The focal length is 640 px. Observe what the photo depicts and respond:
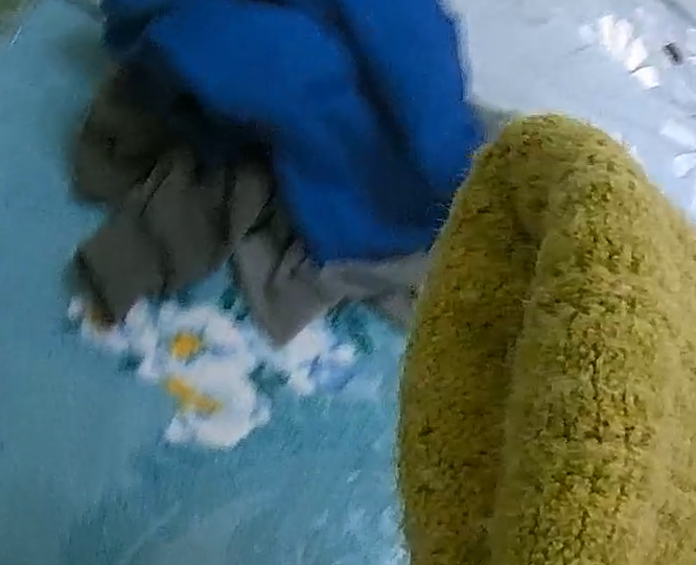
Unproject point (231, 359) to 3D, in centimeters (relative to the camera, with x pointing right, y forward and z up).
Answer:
(-8.2, 44.2, -5.0)

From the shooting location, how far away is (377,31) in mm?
439

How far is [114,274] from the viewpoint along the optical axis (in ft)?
1.356

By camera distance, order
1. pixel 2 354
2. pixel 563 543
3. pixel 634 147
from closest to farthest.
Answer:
pixel 563 543 < pixel 2 354 < pixel 634 147

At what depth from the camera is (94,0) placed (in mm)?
503

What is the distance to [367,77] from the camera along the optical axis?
0.442m

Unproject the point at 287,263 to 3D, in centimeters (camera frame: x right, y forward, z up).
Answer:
(-4.4, 47.1, 1.5)

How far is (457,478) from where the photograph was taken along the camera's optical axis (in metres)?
0.103

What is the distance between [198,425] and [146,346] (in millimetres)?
64

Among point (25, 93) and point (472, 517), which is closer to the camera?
point (472, 517)

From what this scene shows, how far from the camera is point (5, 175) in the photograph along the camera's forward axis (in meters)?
0.409

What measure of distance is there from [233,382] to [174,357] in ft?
0.149

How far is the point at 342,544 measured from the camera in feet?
1.365

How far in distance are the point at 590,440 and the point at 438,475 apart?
0.030 meters

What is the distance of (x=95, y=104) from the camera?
443 millimetres

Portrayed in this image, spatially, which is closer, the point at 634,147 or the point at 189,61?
the point at 189,61

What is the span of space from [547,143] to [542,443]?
0.204ft

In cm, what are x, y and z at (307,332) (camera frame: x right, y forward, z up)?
(-3.0, 47.4, -3.6)

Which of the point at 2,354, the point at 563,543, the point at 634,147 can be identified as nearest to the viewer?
the point at 563,543

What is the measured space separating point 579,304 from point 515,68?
620mm

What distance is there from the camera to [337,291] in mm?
472

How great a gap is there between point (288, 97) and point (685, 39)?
89.2 cm
